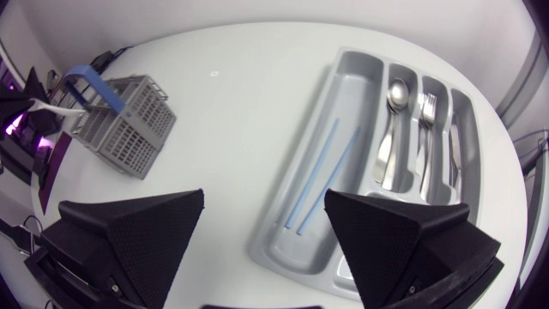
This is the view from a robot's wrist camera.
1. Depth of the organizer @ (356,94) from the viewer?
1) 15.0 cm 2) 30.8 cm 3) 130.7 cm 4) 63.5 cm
2)
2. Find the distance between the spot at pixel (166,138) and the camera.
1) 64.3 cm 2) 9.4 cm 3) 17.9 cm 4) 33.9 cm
4)
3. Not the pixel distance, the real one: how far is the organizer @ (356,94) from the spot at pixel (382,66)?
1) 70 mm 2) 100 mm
1)
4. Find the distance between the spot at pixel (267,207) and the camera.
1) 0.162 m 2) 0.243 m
2)
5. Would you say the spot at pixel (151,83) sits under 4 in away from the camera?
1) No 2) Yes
1)
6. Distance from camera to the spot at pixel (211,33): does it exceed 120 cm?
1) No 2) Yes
1)
